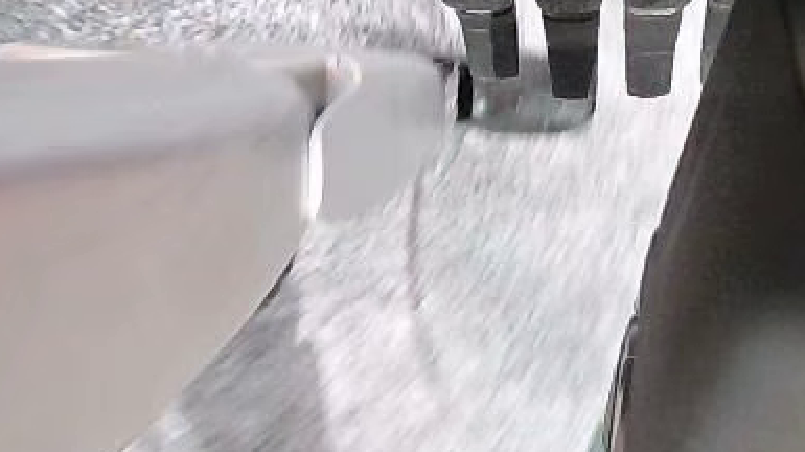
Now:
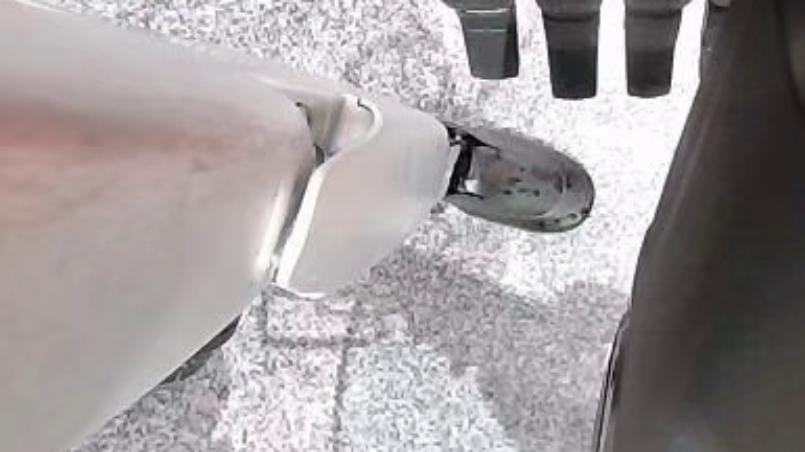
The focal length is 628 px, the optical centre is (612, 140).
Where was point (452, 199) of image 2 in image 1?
[466, 124]
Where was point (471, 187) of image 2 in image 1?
[479, 107]
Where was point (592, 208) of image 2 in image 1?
[597, 107]
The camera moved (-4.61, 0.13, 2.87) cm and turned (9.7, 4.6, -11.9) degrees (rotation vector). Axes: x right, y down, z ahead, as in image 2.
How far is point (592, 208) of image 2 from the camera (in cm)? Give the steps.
Match in image 1: (597, 107)
Lens distortion: small
Without the rotation = (597, 107) rotated by (-9.7, -4.6, 11.9) degrees = (543, 205)
Shift in x = 543 - 592 = -49 px
Pixels from centre = 543 - 612 = -69 px
Depth = (focal length * move right - pixels from centre * move ahead) / shift = (628 * (-4.61) - (-69) * 2.87) / (-49) = (-2895.08 - (-198.03)) / (-49) = -2697.05 / (-49) = 55.0 cm
